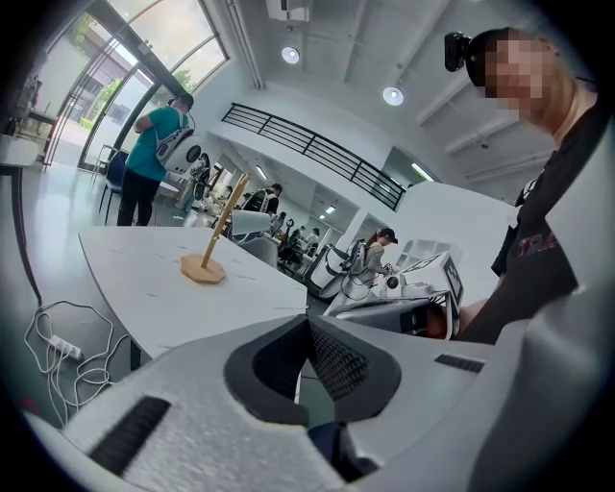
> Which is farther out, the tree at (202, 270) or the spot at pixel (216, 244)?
the spot at pixel (216, 244)
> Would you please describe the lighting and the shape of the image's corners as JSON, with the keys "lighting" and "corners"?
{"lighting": "bright, with daylight from windows and ceiling lights", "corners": "dark, from a round wide-angle view"}
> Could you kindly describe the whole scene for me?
This is a wide-angle view of a bright indoor workspace with large windows, a high ceiling and a black railing on an upper level. A wooden stand with a post is on a pale table in front of the gripper, and a white power strip with cables lies on the floor. Several people are in the room, including one close by on the right whose face is pixelated.
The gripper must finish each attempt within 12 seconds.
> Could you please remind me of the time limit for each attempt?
12 seconds.
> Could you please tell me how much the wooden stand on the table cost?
I can't tell what the stand cost from a photo.
